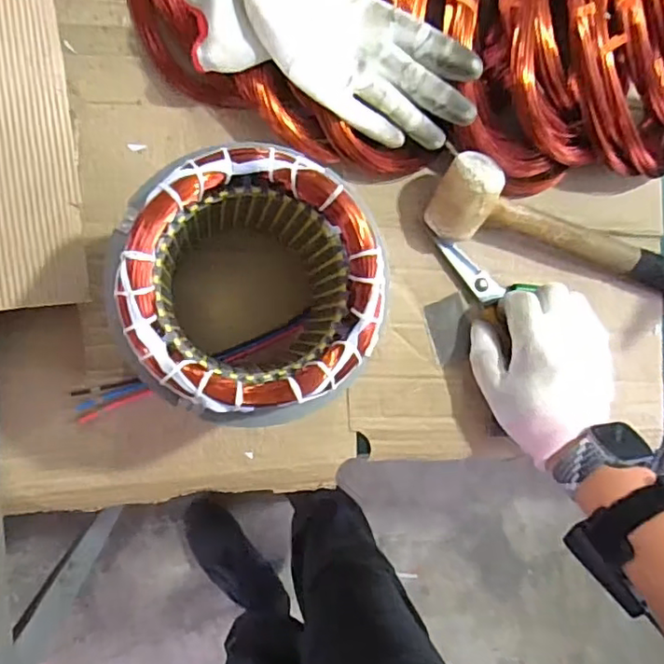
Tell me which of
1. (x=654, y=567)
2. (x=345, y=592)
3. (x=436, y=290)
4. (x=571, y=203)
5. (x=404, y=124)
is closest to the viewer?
(x=654, y=567)

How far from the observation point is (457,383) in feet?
1.622

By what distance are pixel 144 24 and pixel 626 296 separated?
0.458 meters

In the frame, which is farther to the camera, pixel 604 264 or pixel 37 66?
pixel 604 264

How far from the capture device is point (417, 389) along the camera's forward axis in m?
0.491

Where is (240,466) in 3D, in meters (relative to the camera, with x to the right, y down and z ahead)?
(-0.072, 0.105, 0.463)

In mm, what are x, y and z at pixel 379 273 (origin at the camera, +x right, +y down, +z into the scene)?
(24, -31, 307)

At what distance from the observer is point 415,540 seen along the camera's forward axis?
1.350m

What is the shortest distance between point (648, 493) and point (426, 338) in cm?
18.9

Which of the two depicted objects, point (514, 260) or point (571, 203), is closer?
point (514, 260)

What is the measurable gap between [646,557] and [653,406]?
19.5 centimetres

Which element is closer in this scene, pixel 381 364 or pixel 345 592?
pixel 381 364

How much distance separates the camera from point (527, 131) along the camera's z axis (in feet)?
1.449

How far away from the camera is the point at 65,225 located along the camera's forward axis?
40.6cm

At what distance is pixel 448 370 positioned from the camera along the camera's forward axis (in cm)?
49.4

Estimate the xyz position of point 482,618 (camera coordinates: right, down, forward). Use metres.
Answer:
(0.339, 0.646, 1.358)

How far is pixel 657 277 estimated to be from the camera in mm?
504

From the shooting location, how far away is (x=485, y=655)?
1.354 meters

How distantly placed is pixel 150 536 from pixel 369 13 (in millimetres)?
1124

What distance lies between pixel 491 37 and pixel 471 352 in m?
0.256

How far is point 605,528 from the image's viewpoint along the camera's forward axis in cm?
40.7

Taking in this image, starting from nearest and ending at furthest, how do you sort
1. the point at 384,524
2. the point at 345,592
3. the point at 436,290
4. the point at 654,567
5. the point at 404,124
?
the point at 654,567 < the point at 404,124 < the point at 436,290 < the point at 345,592 < the point at 384,524

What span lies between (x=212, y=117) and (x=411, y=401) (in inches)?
10.92
